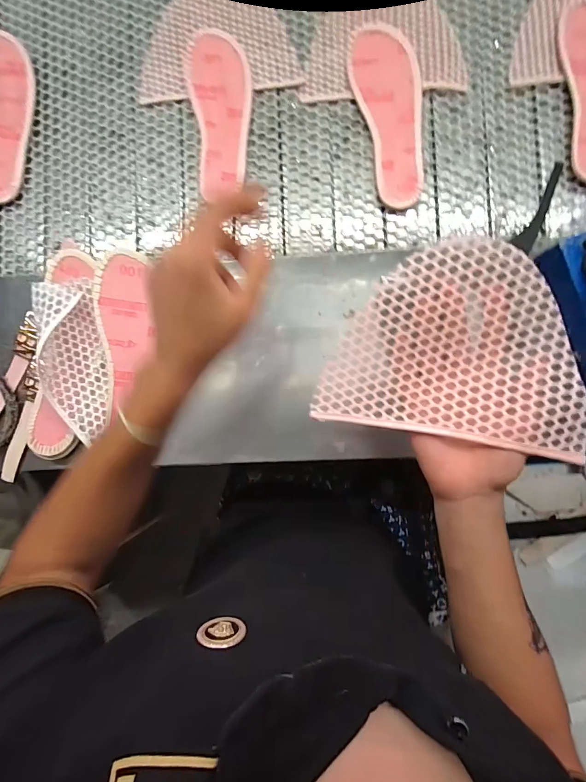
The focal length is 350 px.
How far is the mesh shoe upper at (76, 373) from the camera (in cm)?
41.3
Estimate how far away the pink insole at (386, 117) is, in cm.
44.7
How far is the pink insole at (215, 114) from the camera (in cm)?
45.9
